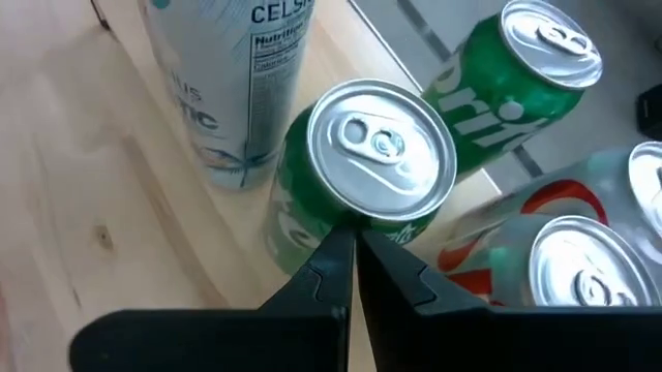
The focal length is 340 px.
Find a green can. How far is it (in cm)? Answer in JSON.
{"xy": [520, 71], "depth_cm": 15.2}
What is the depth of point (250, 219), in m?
0.22
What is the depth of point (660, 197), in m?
0.14
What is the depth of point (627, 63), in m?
1.90
